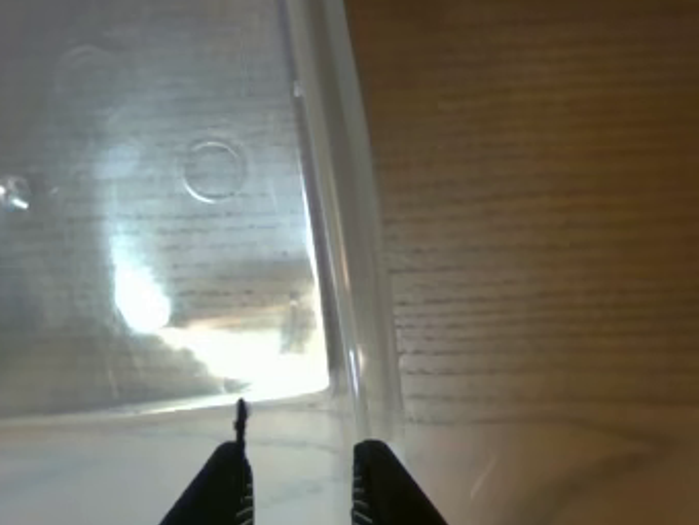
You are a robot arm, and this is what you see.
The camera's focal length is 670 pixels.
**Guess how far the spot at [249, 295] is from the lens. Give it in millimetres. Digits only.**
205

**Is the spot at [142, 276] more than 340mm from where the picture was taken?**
No.

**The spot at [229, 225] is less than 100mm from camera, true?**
No.

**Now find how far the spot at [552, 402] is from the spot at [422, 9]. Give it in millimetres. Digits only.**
131

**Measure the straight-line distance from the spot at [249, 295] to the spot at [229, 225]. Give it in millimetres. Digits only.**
24

